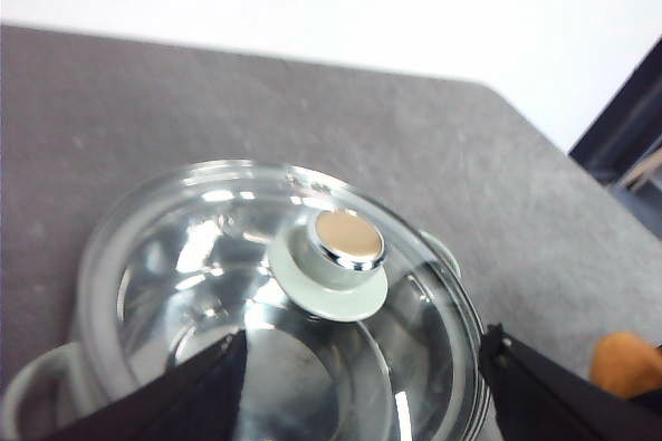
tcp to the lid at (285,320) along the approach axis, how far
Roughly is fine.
26 centimeters
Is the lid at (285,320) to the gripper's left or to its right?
left
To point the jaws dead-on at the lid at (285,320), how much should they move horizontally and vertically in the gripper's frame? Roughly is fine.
7 centimeters left / 14 centimeters down
